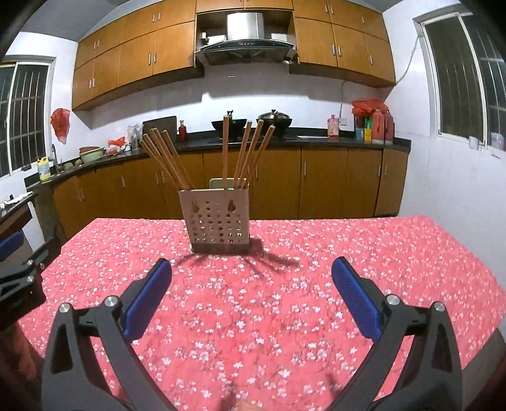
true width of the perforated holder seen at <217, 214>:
12.8 centimeters
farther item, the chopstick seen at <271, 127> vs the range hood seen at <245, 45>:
the range hood
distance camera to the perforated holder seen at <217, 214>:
36.1 centimeters
